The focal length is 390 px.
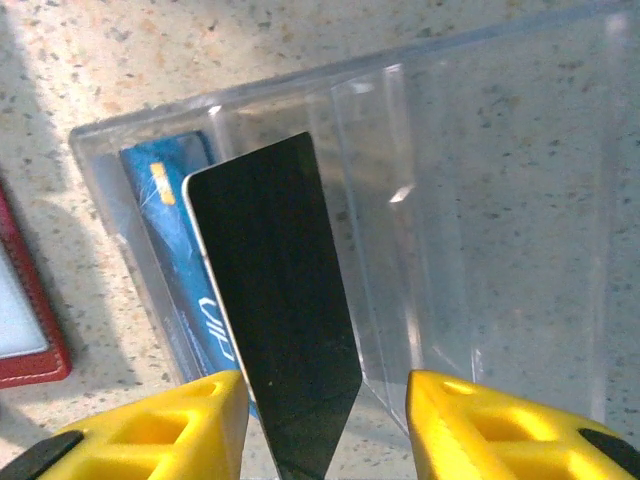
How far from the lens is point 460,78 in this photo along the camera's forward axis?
119 mm

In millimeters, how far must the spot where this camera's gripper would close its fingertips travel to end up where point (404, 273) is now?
61

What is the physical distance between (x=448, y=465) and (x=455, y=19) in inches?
4.52

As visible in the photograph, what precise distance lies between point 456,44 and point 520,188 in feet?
0.17

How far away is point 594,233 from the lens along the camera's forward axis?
13.6 cm

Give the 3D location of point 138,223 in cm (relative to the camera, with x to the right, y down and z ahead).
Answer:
(-6.3, -0.7, 13.4)

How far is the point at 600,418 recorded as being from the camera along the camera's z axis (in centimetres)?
16.5

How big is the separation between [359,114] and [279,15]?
3.7 centimetres

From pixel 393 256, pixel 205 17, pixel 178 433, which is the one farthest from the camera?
pixel 393 256

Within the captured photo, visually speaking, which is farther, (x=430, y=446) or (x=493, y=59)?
(x=493, y=59)

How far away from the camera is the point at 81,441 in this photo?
2.38 inches

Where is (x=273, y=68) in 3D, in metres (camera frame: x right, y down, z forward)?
(-0.014, -0.053, 0.117)

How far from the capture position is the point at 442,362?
0.15 meters

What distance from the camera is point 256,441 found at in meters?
0.17

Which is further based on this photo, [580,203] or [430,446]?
[580,203]

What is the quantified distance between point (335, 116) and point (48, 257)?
0.368ft

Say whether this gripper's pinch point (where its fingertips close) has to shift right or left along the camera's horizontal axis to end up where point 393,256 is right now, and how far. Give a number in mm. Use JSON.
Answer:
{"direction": "right", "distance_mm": 24}

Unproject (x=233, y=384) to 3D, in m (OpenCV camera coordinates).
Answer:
(-0.018, 0.029, 0.082)

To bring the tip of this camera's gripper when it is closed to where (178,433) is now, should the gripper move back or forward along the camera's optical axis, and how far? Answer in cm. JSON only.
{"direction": "back", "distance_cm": 2.2}

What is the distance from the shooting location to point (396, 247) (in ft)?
0.45

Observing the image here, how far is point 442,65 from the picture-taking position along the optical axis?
0.385 ft

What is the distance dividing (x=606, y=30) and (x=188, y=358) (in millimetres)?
178

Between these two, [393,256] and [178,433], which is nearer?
[178,433]

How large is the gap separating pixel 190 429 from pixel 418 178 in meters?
0.10

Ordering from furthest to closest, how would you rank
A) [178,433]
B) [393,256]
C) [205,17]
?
[393,256]
[205,17]
[178,433]

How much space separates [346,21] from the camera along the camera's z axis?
4.46 inches

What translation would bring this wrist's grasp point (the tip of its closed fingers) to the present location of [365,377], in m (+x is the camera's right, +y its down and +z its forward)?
(0.016, 0.019, 0.063)
